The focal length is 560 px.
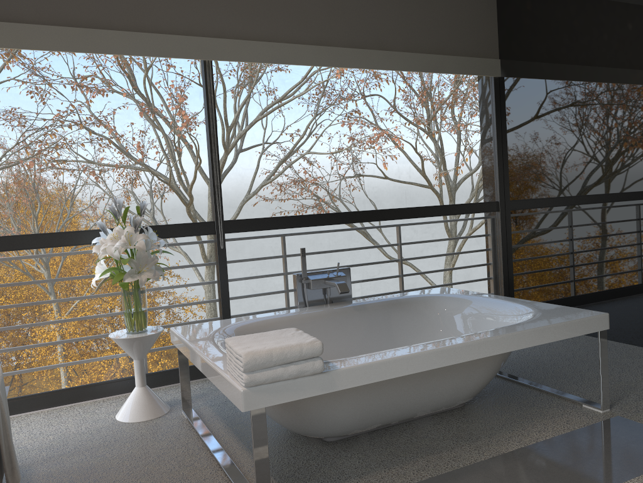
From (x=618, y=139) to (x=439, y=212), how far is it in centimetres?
143

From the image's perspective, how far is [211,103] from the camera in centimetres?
384

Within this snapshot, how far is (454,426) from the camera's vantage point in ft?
9.13

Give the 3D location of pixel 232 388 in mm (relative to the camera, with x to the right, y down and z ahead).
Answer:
(-336, 574, 2090)

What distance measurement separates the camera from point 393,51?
14.6ft

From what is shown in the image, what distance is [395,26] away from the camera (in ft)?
14.6

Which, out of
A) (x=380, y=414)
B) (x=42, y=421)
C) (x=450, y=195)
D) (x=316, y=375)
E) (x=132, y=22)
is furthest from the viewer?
(x=450, y=195)

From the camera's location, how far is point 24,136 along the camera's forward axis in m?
31.8

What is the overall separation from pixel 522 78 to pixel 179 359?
3581mm

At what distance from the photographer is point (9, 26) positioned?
3.28m

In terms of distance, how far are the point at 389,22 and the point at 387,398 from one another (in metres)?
3.08

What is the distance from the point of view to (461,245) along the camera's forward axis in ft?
64.5

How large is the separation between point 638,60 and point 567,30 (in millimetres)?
675

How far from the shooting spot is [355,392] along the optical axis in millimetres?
2472

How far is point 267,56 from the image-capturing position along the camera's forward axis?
398 cm

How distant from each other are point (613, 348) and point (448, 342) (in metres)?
2.15

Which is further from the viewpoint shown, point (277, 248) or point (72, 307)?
point (72, 307)

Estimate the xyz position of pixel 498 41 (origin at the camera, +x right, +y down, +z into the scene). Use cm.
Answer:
(157, -172, 493)

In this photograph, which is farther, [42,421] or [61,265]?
[61,265]

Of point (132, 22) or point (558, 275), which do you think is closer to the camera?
point (132, 22)

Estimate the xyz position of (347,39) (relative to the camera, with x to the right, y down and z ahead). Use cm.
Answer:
(20, -150, 427)

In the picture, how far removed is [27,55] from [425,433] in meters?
5.05

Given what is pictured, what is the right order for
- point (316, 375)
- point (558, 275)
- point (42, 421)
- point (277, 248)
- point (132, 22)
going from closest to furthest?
point (316, 375), point (42, 421), point (132, 22), point (558, 275), point (277, 248)
